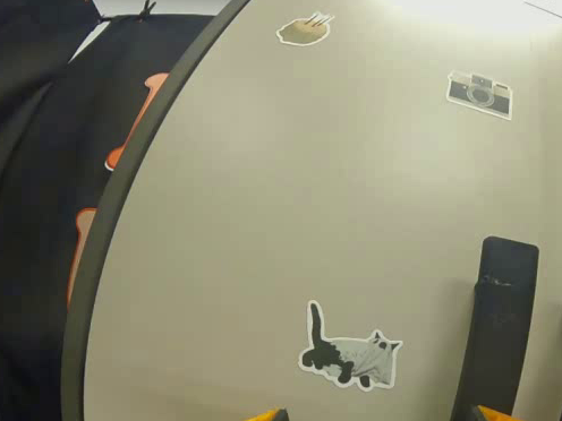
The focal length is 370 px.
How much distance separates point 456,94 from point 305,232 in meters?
0.15

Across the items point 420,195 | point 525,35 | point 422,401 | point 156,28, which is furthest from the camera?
point 156,28

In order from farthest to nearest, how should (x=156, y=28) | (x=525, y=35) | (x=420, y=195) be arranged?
(x=156, y=28) > (x=525, y=35) > (x=420, y=195)

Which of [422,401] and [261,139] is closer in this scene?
[422,401]

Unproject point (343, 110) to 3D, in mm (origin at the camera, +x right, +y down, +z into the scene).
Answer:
(36, -71, 215)

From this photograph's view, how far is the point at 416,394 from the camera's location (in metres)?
0.15

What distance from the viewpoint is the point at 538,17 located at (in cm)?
25.2

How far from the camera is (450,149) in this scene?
19.8 cm

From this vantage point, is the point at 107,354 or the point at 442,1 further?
the point at 442,1

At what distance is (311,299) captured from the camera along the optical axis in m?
0.17

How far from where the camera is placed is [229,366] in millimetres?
164

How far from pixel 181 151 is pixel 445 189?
15.8cm

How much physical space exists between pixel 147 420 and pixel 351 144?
211mm

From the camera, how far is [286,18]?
0.845 feet

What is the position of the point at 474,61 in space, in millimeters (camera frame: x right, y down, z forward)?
(137, -135, 227)

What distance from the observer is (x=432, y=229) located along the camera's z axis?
0.18 m

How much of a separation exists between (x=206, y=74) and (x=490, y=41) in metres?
0.23

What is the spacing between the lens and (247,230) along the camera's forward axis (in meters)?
0.19

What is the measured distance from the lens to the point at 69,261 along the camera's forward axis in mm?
665

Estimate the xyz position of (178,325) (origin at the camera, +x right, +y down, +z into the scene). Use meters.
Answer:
(-0.056, 0.064, 0.175)

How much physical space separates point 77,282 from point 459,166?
0.24m

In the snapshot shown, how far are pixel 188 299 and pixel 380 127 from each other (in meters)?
0.15

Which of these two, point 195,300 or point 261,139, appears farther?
point 261,139
